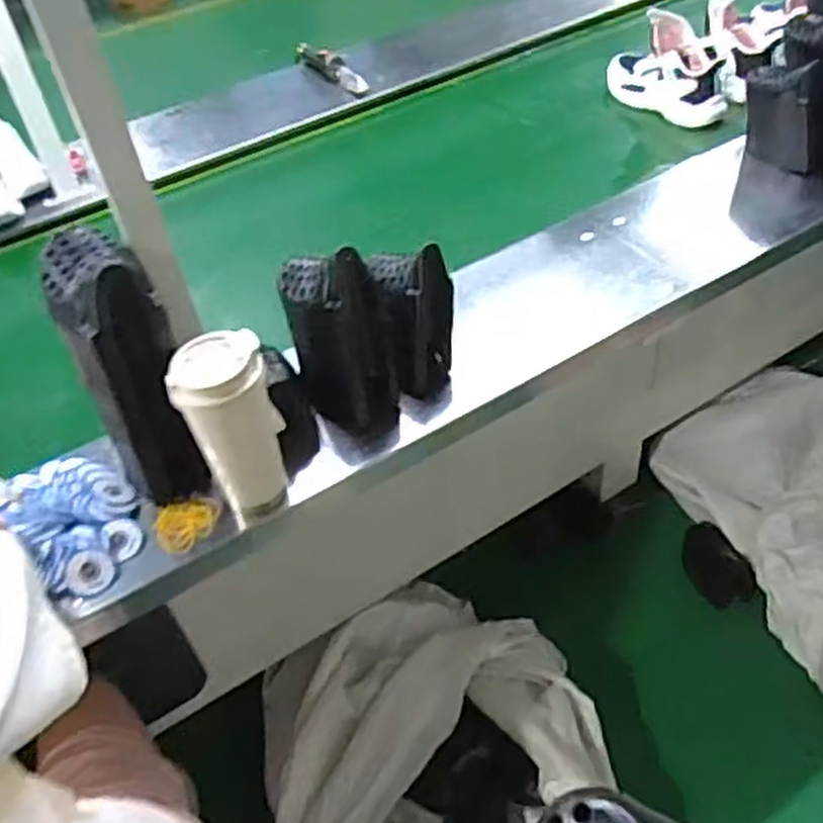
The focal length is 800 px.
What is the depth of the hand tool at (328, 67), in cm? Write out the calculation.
Opposite edges: (298, 44), (369, 91)
True size across the line of sight: about 16.6 cm
Apparent size = sqrt((369 - 298)^2 + (91 - 44)^2) = 85 px
Depth = focal length * true size / apparent size = 800 * 16.6 / 85 = 156.2 cm
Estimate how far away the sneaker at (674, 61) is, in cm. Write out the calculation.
Opposite edges: (609, 61), (728, 107)
True size across the line of sight: about 21.7 cm
Apparent size = sqrt((728 - 609)^2 + (107 - 61)^2) = 128 px
Depth = focal length * true size / apparent size = 800 * 21.7 / 128 = 135.6 cm
